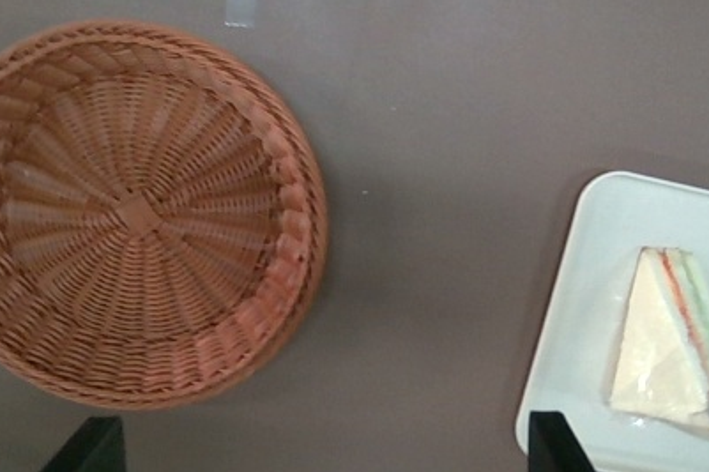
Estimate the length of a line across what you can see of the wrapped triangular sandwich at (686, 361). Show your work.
True size ≈ 12.2 cm
Endpoints: (675, 424), (702, 282)
Size in the image = √((702 − 675)² + (424 − 282)²) = 145 px
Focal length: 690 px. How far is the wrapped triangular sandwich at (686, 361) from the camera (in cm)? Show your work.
Distance from the camera = focal length × true size / size in the image = 690 × 12.2 / 145 = 58.1 cm
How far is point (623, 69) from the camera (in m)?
0.56
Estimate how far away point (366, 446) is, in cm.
59.9
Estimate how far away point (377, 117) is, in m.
0.56
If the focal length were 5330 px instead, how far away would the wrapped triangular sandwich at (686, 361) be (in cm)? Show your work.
Distance from the camera = focal length × true size / size in the image = 5330 × 12.2 / 145 = 448.5 cm
